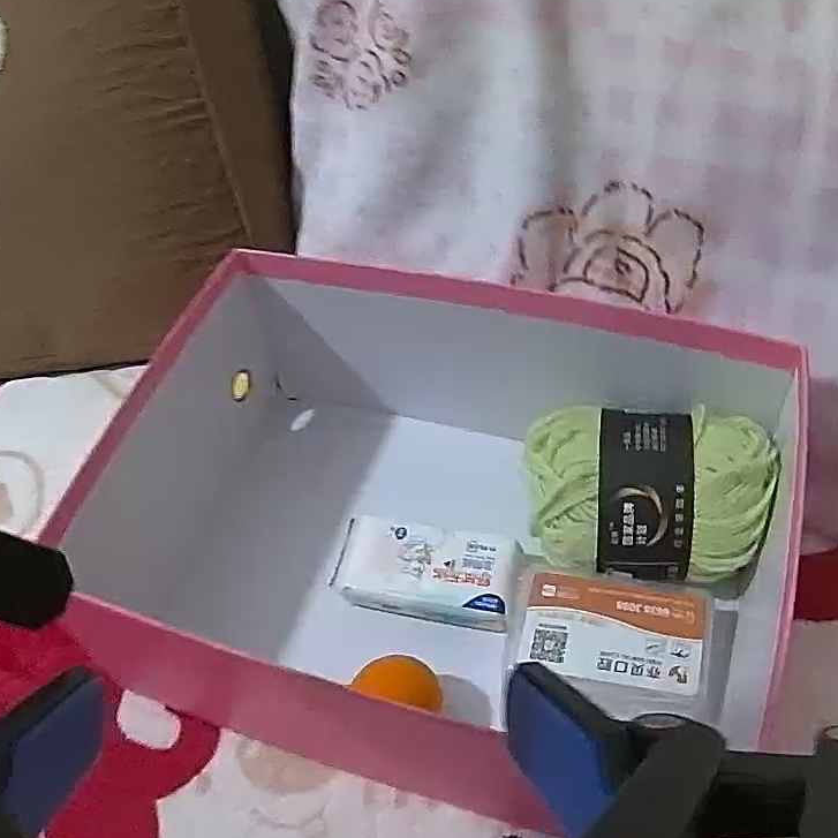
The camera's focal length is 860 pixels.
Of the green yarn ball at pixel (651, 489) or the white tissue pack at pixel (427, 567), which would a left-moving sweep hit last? the white tissue pack
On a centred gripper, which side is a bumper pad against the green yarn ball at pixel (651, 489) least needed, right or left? left
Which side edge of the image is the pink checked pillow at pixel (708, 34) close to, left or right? right
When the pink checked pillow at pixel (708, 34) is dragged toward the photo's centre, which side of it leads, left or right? left
